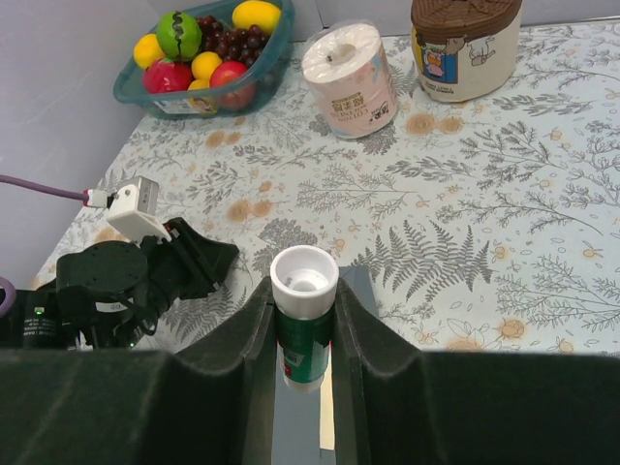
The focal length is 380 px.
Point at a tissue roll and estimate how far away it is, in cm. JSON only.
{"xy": [345, 68], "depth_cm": 46.2}
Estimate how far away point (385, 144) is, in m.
0.526
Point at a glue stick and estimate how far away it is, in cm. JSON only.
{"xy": [304, 271], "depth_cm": 11.7}
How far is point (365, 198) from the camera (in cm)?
49.7
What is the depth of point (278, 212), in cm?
54.3
